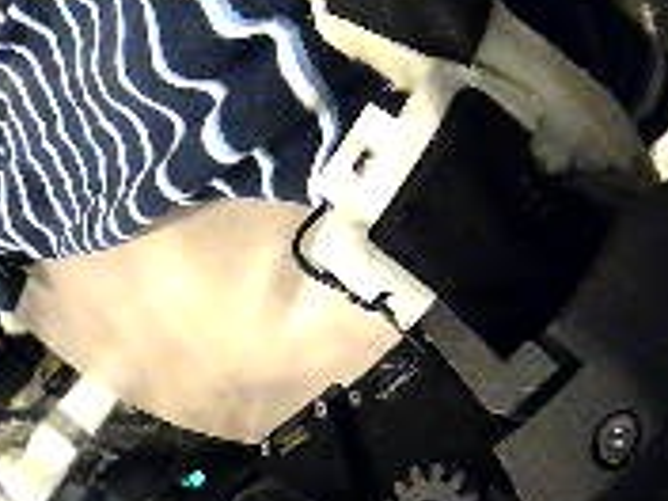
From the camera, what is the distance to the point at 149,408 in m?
0.324

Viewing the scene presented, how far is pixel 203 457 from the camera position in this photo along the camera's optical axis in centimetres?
43.6

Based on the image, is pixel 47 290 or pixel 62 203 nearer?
pixel 62 203

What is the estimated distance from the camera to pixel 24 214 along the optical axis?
0.124m

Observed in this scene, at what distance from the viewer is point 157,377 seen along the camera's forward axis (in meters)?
0.267

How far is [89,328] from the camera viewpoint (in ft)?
0.805

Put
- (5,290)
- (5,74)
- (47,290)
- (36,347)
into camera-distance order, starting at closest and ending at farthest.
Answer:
(5,74) < (5,290) < (47,290) < (36,347)

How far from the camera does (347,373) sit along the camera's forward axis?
0.208 meters

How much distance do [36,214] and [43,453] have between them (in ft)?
1.657

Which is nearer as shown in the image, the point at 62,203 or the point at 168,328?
the point at 62,203

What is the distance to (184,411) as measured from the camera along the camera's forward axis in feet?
0.986

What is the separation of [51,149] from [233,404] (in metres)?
0.283

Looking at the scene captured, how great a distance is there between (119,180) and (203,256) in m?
0.071

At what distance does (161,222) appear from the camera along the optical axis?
159mm

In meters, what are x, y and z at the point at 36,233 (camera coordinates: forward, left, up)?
(0.135, 0.218, 0.011)

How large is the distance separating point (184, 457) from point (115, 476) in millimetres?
164

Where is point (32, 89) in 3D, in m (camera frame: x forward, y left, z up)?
(0.099, 0.188, 0.112)

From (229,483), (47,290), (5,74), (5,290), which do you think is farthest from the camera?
(229,483)

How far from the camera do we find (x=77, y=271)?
0.197m

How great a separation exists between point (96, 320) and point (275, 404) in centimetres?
21.2

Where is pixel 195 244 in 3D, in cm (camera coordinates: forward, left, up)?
(16.5, 8.6, 0.3)

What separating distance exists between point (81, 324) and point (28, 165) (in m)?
0.218

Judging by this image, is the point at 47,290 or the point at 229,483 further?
the point at 229,483
